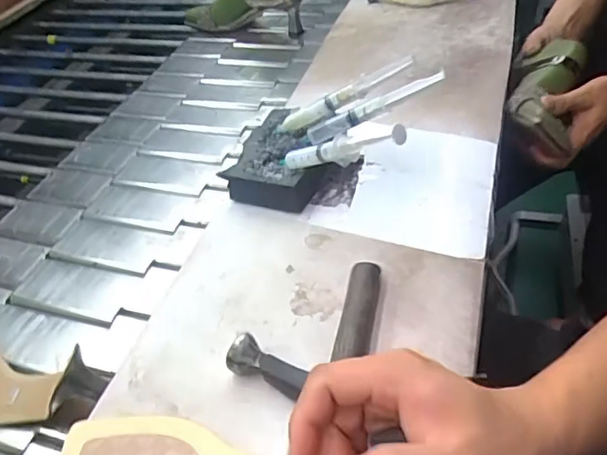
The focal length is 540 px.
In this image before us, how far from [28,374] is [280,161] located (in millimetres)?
292

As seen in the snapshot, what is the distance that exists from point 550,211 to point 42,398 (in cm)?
124.0

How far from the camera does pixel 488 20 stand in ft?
2.554

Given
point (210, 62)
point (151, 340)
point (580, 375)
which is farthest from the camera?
point (210, 62)

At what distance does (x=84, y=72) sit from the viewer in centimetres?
94.3

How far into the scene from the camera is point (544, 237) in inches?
53.14

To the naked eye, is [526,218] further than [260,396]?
Yes

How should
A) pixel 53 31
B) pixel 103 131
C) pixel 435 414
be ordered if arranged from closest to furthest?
pixel 435 414 < pixel 103 131 < pixel 53 31

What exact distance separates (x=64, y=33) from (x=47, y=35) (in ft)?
0.105

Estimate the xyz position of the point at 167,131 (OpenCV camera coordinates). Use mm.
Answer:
(-191, -135, 756)

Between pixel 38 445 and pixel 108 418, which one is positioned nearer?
pixel 108 418

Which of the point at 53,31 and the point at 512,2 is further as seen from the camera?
the point at 53,31

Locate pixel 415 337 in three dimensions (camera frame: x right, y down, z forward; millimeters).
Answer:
(82, 81, 396)

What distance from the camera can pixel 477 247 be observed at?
46.4 cm

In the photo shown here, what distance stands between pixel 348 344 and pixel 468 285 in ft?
0.381

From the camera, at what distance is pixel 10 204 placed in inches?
26.41

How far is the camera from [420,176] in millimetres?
524

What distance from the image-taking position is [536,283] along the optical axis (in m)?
1.386

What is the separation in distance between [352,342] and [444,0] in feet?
2.098

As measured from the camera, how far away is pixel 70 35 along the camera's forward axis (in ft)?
3.577

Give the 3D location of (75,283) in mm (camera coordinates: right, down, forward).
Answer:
(-231, 57, 548)

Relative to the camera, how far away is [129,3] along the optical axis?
120.0 centimetres

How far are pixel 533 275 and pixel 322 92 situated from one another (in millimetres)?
927
